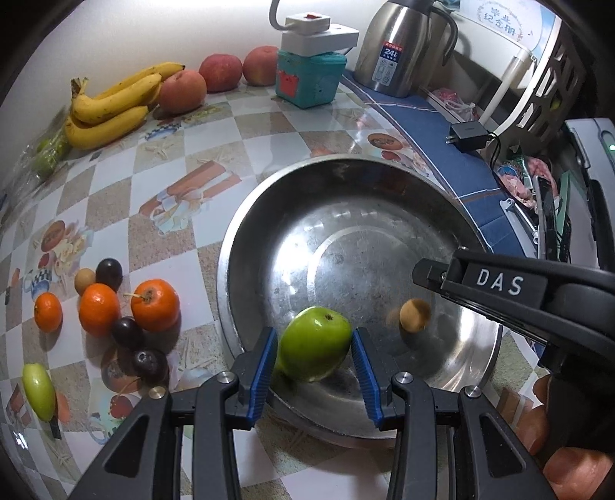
### 10in — is the small brown longan seen at x=414, y=316 closer than that to the camera? Write 1 for yes and 0 for no.
1

### Find the distance between the teal box seen at x=309, y=77 and the charger seen at x=469, y=135. Report lengths in inches. A rough figure will do.
11in

### At what distance from the camera does the green fruit seen at x=313, y=342 appear (inches)? A rough figure will do.
4in

### I want to know how far the charger seen at x=469, y=135 is from the camera. Report lengths in inches. A rough figure will do.
11in

### distance camera the wide steel bowl seen at x=231, y=269
Report lengths in inches. A rough figure will do.
6in

### If I drew a straight line from the green fruit seen at x=313, y=342 to pixel x=158, y=237, how long would it be (inches)? A rough figure will do.
6in

